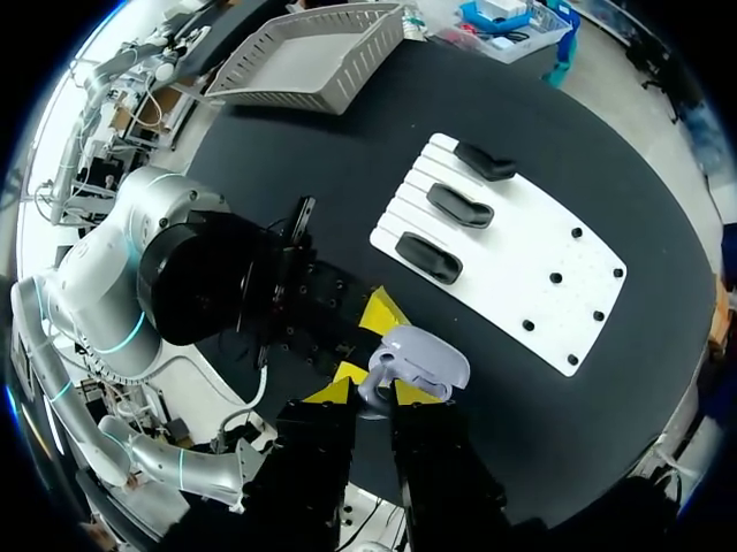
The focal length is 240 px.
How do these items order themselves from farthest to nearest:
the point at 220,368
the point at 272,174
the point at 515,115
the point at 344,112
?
1. the point at 220,368
2. the point at 272,174
3. the point at 344,112
4. the point at 515,115

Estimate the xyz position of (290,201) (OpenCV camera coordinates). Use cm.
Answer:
(-11.5, -12.1, 30.8)

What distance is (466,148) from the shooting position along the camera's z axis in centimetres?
20.6

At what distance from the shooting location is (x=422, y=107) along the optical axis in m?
0.248

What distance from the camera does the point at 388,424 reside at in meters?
0.287

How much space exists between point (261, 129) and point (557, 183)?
45.5 centimetres

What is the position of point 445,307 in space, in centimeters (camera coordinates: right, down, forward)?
(7.8, 2.1, 25.9)

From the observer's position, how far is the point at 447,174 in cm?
24.0

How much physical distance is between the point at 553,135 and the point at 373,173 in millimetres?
248

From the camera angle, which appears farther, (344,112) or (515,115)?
(344,112)

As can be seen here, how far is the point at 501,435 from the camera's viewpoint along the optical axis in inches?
9.56

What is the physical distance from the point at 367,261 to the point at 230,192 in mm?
285

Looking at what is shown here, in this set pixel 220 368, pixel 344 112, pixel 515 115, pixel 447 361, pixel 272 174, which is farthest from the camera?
pixel 220 368

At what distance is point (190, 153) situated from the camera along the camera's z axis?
149.8cm

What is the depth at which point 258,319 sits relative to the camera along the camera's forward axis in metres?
0.152

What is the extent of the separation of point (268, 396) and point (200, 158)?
515 millimetres

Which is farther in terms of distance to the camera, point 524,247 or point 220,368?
point 220,368

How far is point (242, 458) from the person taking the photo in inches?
16.60

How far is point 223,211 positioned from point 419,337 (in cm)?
19.7

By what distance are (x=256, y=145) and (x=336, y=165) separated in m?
0.179

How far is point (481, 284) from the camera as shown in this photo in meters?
0.239

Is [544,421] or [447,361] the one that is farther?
[544,421]

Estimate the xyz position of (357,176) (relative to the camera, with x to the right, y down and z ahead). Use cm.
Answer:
(-2.0, -14.0, 27.8)
